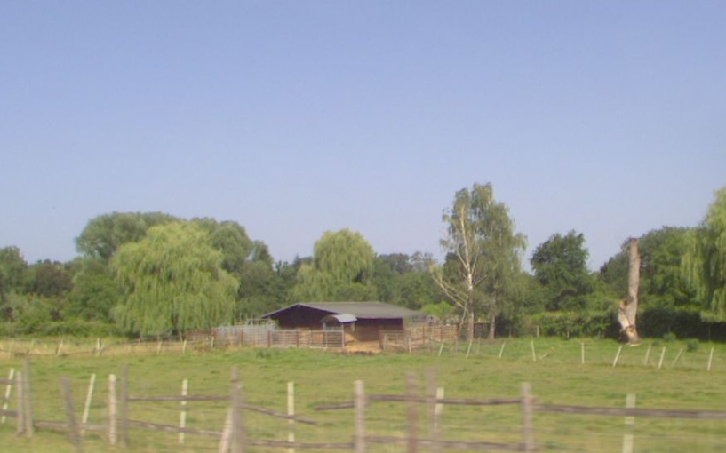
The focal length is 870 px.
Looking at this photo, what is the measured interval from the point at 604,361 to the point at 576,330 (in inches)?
989

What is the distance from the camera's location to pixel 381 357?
60.8 m

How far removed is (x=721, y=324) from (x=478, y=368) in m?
30.0

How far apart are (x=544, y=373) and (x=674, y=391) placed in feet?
37.5

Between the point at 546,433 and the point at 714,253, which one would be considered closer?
the point at 546,433

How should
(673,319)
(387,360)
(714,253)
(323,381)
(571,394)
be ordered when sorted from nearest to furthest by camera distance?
(571,394) < (323,381) < (387,360) < (714,253) < (673,319)

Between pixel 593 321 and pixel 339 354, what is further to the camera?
pixel 593 321

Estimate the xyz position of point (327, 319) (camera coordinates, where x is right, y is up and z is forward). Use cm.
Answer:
(-289, -745, 7229)

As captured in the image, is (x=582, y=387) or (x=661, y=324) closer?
(x=582, y=387)

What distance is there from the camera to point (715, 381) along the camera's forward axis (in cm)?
3958

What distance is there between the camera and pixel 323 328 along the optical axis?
7933cm

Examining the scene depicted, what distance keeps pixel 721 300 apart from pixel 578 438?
169ft

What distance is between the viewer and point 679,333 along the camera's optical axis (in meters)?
72.7

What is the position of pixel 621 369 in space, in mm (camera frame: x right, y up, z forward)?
(14655, -7724, 48020)

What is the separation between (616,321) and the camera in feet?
249

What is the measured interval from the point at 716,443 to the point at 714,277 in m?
52.6

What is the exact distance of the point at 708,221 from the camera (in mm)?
65351

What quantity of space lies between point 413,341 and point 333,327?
914cm

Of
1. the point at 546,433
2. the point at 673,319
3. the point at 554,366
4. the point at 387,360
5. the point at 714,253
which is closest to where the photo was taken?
the point at 546,433

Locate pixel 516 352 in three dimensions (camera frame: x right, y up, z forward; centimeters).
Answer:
(1119, -878, 6242)

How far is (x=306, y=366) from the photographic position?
55.5 m

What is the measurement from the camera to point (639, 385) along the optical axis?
3817cm

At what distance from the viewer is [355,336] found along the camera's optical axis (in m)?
77.9
